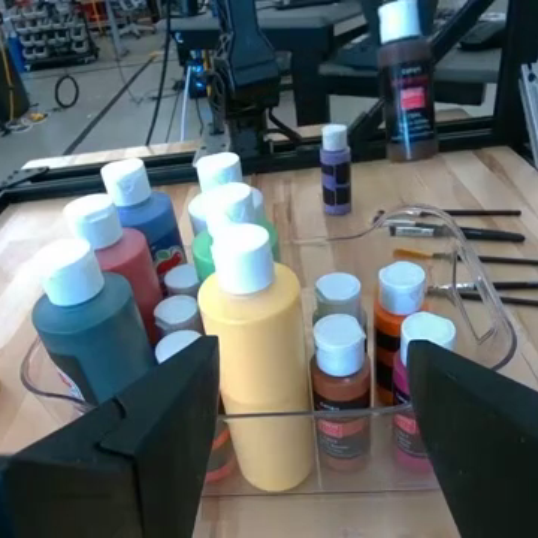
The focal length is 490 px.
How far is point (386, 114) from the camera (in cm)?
32.8
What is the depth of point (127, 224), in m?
0.303
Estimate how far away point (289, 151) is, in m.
0.716
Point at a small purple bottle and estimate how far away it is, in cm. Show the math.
Location: (334, 165)
Endpoints: (335, 124), (335, 214)
Size in pixels = 214 - 124 = 90 px
Physical size: about 10.1 cm
Distance = focal length * physical size / size in pixels = 490 * 10.1 / 90 = 55.0 cm
